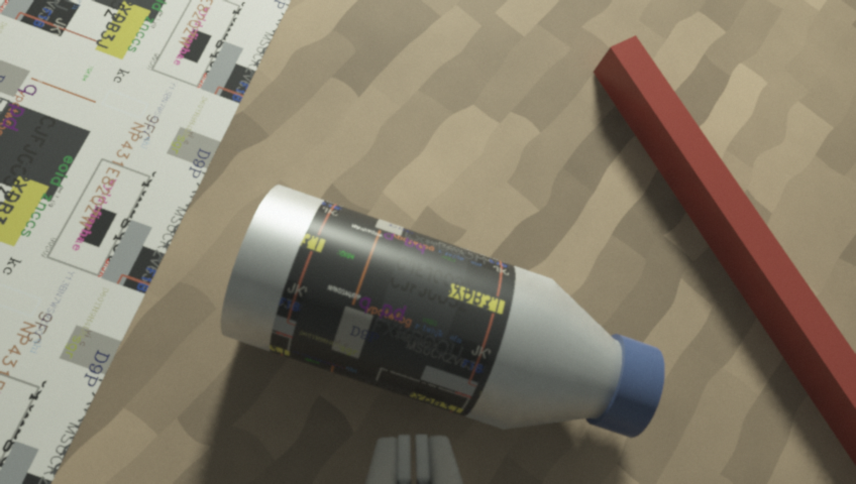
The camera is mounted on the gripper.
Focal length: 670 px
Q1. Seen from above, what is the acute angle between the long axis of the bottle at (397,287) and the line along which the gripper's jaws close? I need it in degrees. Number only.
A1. 19

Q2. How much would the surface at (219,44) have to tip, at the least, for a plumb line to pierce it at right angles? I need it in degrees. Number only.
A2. 0

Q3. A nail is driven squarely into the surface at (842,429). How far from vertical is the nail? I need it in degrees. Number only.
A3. 90

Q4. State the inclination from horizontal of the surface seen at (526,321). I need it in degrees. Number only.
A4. 8

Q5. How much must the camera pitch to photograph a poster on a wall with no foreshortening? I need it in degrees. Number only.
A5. 71

